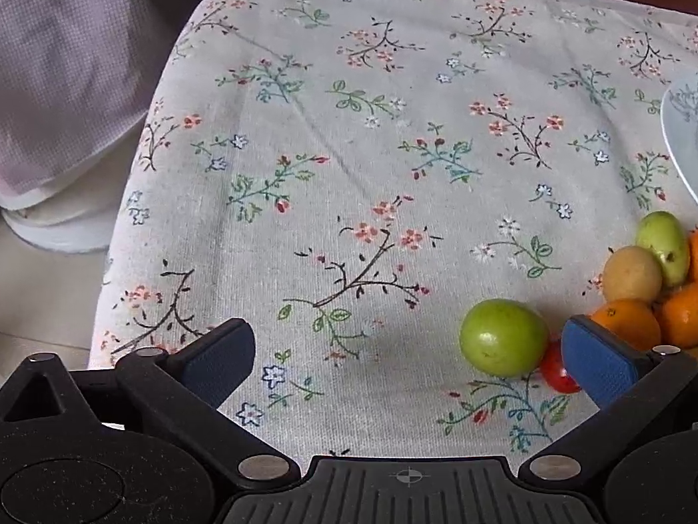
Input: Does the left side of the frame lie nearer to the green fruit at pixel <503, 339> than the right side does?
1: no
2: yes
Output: 1
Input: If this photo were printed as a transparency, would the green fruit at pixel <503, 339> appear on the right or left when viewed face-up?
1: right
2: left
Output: 1
